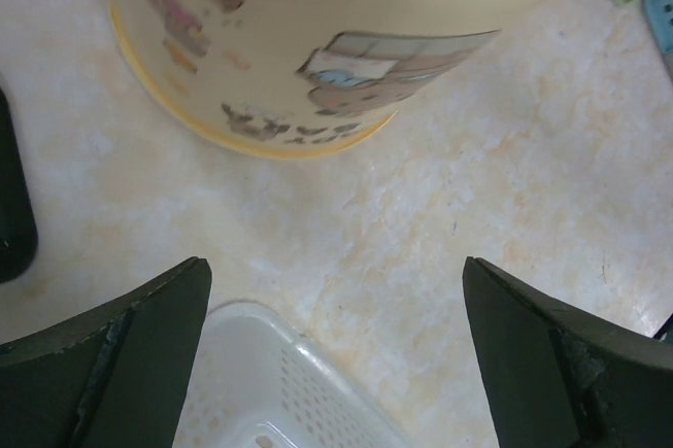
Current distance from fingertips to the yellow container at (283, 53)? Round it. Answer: Approx. 0.08 metres
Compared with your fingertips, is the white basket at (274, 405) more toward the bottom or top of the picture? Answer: Bottom
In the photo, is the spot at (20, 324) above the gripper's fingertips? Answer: No
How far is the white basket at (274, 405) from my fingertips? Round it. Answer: Approx. 0.13 metres
